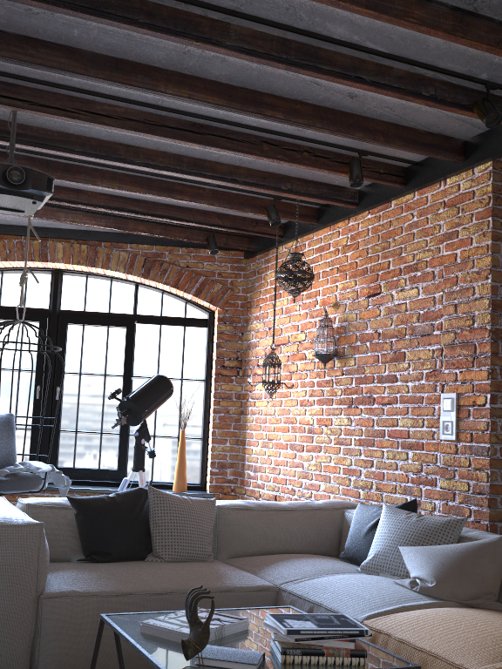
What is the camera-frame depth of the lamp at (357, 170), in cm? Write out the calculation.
Edge pixels: (354, 157), (357, 188)
Physical size parallel to the image plane ≈ 18.1 cm
Size in the image = √((357 - 354)² + (188 - 157)²) = 31 px
Focal length ≈ 770 px
Distance = focal length × physical size / size in the image = 770 × 18.1 / 31 = 449.6 cm
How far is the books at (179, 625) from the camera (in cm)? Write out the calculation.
Edge pixels: (140, 622), (248, 628)
Physical size parallel to the image plane ≈ 35.5 cm
Size in the image = √((248 - 140)² + (628 - 622)²) = 108 px
Distance = focal length × physical size / size in the image = 770 × 35.5 / 108 = 253.1 cm
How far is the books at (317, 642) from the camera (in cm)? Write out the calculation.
Edge pixels: (272, 639), (355, 646)
Physical size parallel to the image plane ≈ 25.5 cm
Size in the image = √((355 - 272)² + (646 - 639)²) = 83 px
Distance = focal length × physical size / size in the image = 770 × 25.5 / 83 = 236.6 cm
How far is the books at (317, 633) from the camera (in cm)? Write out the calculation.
Edge pixels: (269, 629), (371, 634)
Physical size parallel to the image plane ≈ 31.0 cm
Size in the image = √((371 - 269)² + (634 - 629)²) = 102 px
Distance = focal length × physical size / size in the image = 770 × 31.0 / 102 = 234.0 cm
